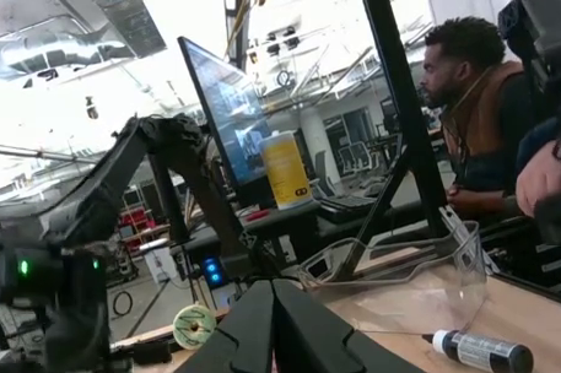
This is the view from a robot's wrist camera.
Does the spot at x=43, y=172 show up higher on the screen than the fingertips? Yes.
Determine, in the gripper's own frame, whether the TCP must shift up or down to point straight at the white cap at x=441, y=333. To aim directly at the white cap at x=441, y=333, the end effector must shift, in its own frame, down.
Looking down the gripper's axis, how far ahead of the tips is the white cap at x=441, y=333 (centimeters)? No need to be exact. Roughly 30 centimeters.
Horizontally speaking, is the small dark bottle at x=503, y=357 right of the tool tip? yes
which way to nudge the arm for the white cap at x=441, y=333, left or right Right, that's it.
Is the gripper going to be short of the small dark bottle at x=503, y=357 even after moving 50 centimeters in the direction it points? no
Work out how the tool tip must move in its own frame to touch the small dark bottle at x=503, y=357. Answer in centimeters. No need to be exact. It's 25 centimeters to the right, 20 centimeters down and 22 centimeters forward in the gripper's frame.
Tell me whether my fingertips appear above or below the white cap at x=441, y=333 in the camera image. In the camera image, the fingertips are above the white cap at x=441, y=333.
